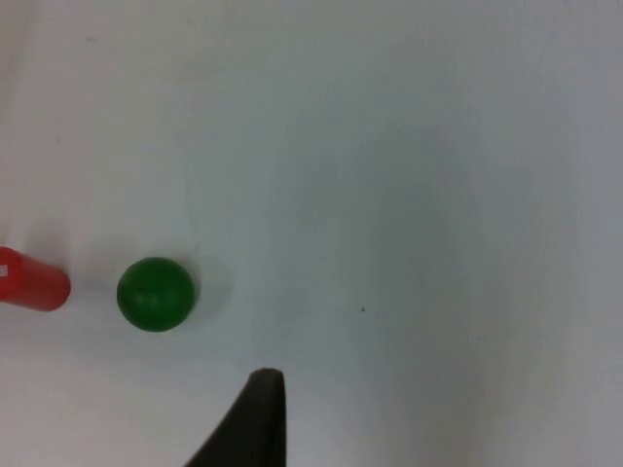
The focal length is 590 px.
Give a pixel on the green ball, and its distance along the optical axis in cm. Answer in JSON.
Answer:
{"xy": [155, 293], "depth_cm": 33.4}

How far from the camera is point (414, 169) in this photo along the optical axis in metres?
0.38

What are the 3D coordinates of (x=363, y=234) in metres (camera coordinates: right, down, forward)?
(0.034, -0.010, 0.374)

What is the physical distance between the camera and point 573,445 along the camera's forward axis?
33.9 centimetres

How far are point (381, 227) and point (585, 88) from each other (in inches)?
6.42

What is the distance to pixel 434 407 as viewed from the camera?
347 millimetres

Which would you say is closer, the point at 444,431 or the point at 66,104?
the point at 444,431

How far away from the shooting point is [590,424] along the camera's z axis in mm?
341

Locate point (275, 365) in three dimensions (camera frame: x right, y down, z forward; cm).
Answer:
(-2.1, 6.9, 35.8)

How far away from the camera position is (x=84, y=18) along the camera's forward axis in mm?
419

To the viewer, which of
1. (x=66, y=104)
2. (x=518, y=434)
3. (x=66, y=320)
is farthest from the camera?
(x=66, y=104)

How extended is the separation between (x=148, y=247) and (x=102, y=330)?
5.8 centimetres

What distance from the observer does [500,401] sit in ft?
1.14

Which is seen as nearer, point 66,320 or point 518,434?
point 518,434

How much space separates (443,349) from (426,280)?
0.04 m

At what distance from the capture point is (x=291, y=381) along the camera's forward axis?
0.35 metres

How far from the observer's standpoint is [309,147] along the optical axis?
15.32 inches

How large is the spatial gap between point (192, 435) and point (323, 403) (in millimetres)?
79
